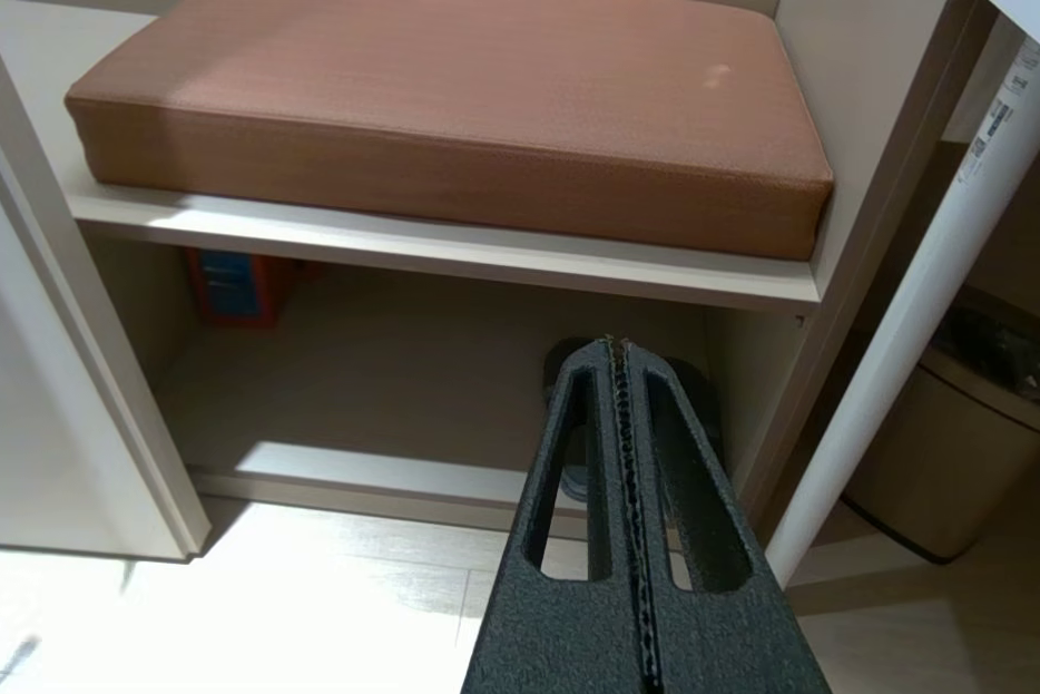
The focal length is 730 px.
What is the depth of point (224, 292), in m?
1.042
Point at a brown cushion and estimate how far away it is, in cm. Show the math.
Position in the image: (453, 100)
Edge pixels: (103, 59), (820, 139)
Apparent span = √((820 − 103)² + (139 − 59)²) = 721 px
True span ≈ 67.8 cm
Depth = focal length × true span ÷ apparent span = 730 × 67.8 ÷ 721 = 68.6 cm
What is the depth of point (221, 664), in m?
0.815
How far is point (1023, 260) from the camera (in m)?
1.114
